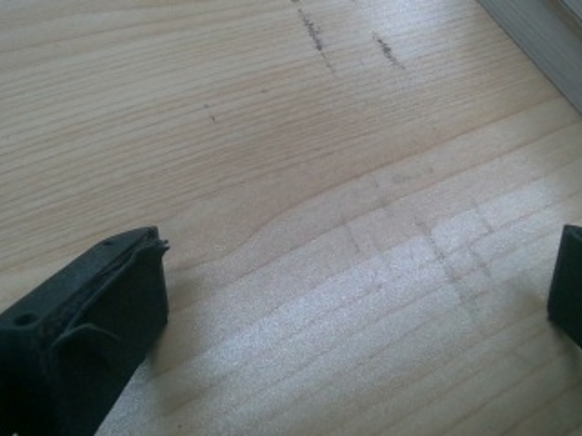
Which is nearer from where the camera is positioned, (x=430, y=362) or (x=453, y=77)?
(x=430, y=362)

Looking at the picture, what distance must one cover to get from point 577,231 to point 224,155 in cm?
9.2

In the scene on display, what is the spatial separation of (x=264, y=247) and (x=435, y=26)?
4.06 inches

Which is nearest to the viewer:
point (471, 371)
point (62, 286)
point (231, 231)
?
point (62, 286)

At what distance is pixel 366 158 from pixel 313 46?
0.165 ft

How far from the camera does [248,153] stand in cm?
12.0

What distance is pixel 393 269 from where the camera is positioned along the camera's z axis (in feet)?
0.332

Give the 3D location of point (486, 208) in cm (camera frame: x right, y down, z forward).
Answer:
(5.5, -0.3, 10.7)

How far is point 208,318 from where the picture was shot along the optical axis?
100 millimetres

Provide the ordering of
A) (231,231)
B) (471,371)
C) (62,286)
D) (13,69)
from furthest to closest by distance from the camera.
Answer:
(13,69) → (231,231) → (471,371) → (62,286)

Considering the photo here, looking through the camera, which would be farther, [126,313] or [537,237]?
[537,237]

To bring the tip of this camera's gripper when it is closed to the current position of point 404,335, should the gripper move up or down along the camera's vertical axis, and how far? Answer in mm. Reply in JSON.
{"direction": "down", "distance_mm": 21}

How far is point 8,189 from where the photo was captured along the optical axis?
121mm

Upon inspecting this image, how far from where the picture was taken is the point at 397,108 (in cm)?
12.4

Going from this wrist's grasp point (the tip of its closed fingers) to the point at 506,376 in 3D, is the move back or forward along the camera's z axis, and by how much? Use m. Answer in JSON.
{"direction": "back", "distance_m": 0.024}

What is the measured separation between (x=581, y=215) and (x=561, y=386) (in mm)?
47

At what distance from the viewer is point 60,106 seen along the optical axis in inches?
5.25

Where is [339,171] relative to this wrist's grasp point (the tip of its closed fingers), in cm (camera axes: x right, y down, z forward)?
(-0.2, -2.1, 0.3)

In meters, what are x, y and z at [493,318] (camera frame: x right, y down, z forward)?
(0.050, 0.025, 0.094)

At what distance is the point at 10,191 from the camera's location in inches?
4.74

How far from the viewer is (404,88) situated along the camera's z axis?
0.127 m

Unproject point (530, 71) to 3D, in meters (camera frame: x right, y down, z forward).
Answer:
(0.081, -0.049, 0.127)

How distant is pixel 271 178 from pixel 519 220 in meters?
0.070

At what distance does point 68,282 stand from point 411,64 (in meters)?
0.120

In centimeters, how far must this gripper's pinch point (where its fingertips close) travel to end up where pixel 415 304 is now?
2.6

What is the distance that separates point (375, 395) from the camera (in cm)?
8.9

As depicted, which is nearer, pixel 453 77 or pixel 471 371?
pixel 471 371
